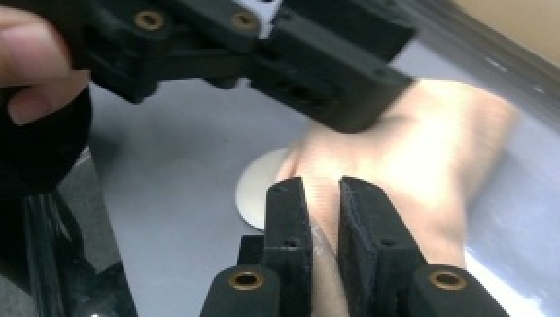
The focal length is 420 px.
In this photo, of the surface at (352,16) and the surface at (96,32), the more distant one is the surface at (352,16).
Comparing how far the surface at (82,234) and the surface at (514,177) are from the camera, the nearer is the surface at (514,177).
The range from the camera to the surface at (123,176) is 189 millimetres.
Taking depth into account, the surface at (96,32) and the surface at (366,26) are 75 millimetres apart.
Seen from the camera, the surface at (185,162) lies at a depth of 182 millimetres.
